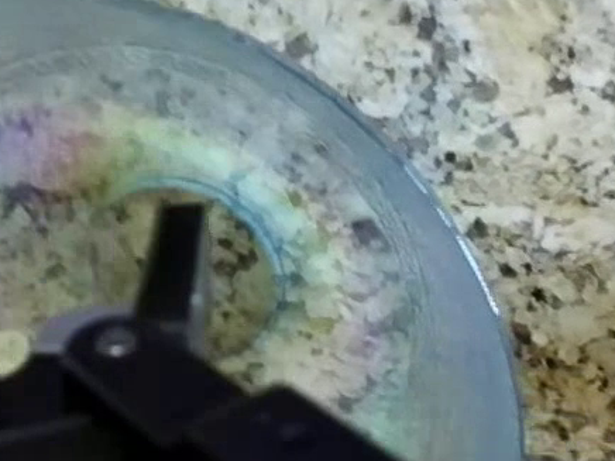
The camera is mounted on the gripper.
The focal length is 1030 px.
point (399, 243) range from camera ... 40 centimetres
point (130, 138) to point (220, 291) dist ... 7 centimetres
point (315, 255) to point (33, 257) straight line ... 13 centimetres
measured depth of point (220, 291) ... 44 centimetres
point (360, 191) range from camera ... 40 centimetres
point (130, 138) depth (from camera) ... 42 centimetres
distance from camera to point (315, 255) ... 42 centimetres
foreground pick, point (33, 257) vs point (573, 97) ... point (573, 97)
